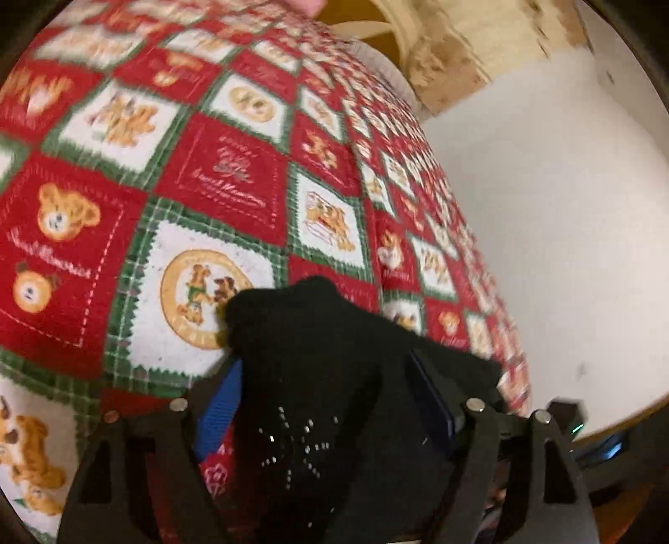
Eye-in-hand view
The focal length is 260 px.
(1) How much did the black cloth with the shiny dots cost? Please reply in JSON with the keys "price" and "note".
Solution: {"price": null, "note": "The photo doesn't show what the black cloth cost, so I can't tell."}
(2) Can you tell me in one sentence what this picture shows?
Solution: A gripper's dark jaws are around a piece of black fabric with shiny dots, over a red, white and green patchwork cover printed with teddy bears, with a pale wall to the right.
(3) Does the red patchwork bedspread at <209, 168> lie beyond 200 millimeters of the camera?
Solution: no
